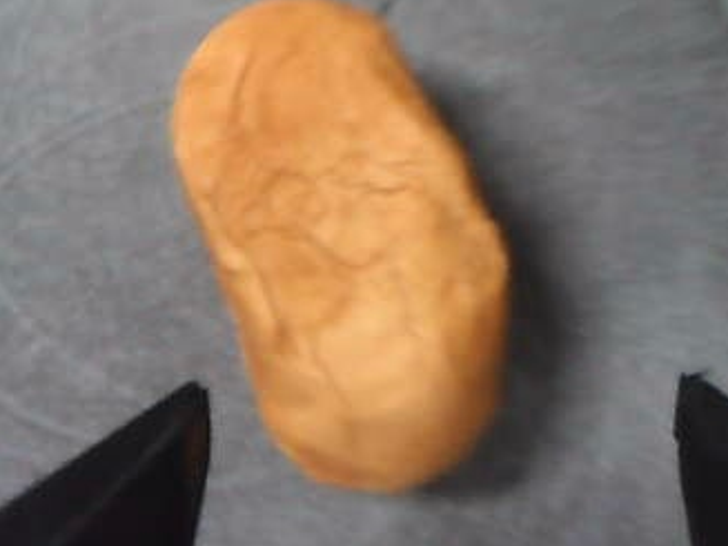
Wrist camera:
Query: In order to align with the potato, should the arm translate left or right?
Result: Left.
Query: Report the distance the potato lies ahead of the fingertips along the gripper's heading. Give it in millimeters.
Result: 46 millimeters.
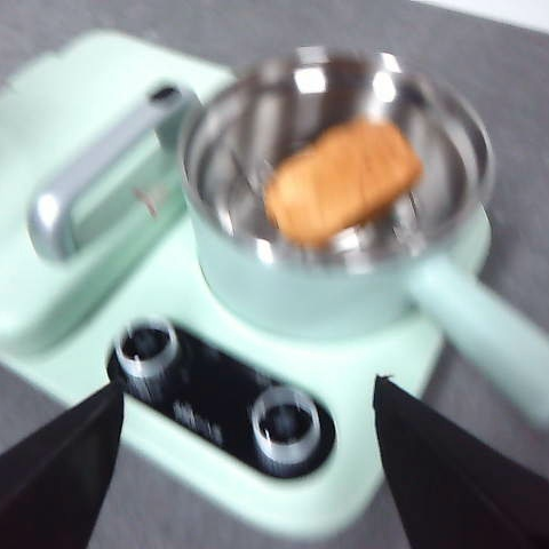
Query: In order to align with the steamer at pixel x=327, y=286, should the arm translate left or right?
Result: Right.
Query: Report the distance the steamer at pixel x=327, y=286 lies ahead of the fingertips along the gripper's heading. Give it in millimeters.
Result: 117 millimeters.
